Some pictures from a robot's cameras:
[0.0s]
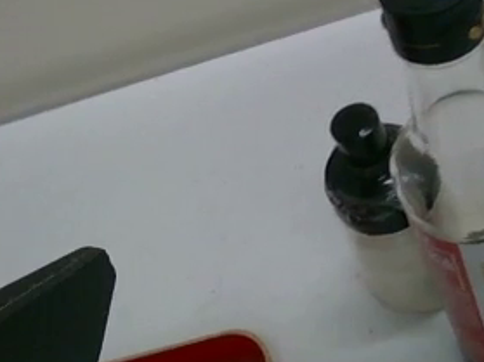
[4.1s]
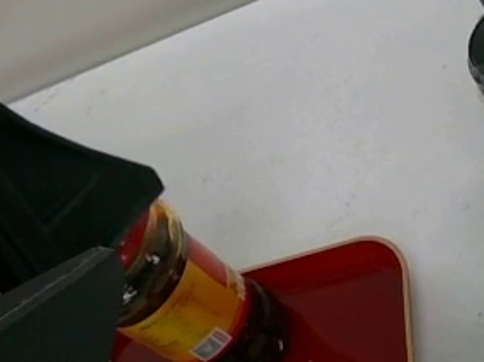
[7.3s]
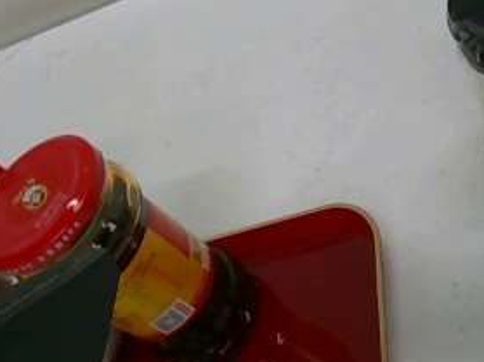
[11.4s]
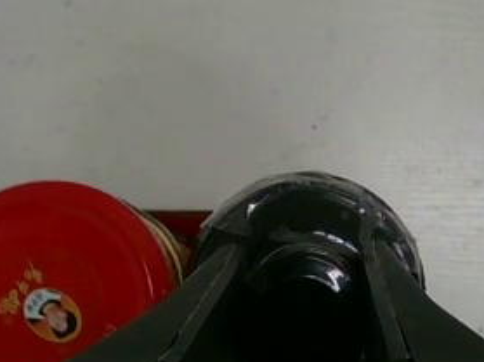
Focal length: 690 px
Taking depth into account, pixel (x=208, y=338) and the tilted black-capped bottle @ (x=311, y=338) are three centimetres apart.
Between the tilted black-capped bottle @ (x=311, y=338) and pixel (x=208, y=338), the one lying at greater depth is the tilted black-capped bottle @ (x=311, y=338).
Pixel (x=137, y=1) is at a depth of thirty-four centimetres.
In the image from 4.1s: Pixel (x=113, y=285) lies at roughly fifteen centimetres from the camera.
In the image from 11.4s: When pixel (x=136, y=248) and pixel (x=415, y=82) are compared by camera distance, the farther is pixel (x=415, y=82).
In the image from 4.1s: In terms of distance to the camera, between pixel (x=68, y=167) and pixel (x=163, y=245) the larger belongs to pixel (x=163, y=245).
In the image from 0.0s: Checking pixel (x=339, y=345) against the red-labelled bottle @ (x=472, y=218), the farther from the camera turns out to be pixel (x=339, y=345).
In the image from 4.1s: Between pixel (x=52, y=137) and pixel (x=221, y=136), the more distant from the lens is pixel (x=221, y=136).
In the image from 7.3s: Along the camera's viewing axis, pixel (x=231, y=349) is thirty-seven centimetres out.
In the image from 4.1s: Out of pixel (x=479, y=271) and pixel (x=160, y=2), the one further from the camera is pixel (x=160, y=2).
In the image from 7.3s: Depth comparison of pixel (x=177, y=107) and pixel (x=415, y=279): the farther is pixel (x=177, y=107).
